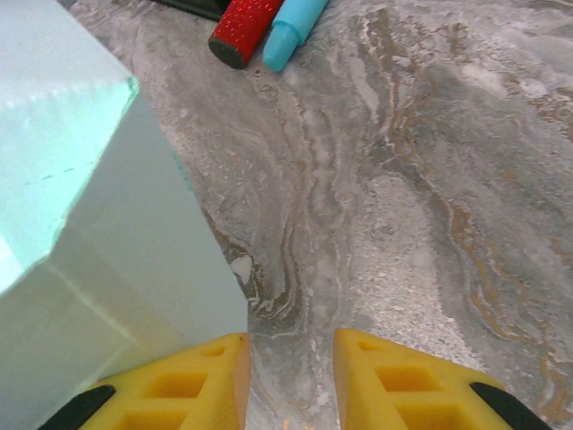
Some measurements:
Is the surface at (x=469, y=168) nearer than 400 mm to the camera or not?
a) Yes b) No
a)
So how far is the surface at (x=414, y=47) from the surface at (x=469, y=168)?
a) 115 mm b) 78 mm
a)
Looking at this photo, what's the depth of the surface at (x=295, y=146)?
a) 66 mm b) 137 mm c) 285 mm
c)
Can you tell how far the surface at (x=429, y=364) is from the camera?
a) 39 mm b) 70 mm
b)
